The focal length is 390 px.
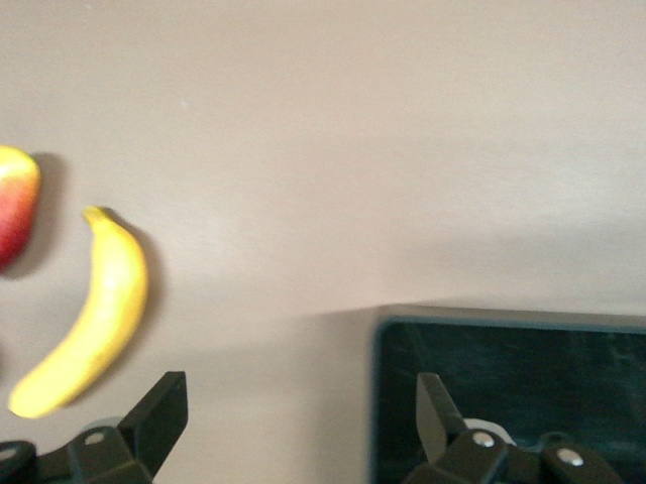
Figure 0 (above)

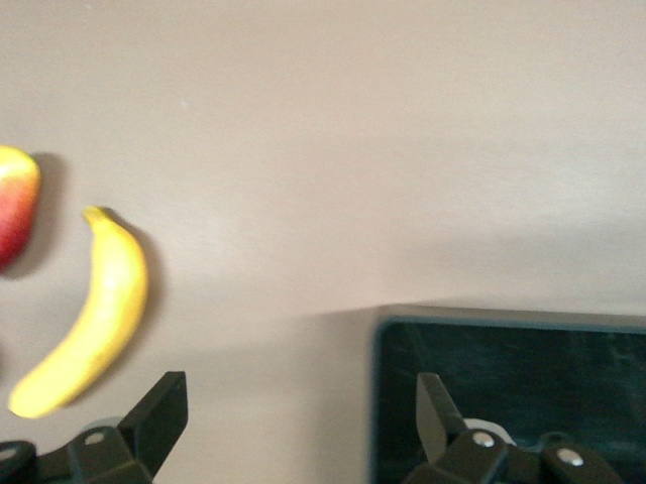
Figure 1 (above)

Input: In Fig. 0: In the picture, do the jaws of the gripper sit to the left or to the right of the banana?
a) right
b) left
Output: a
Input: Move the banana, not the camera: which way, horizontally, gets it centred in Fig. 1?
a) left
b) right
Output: b
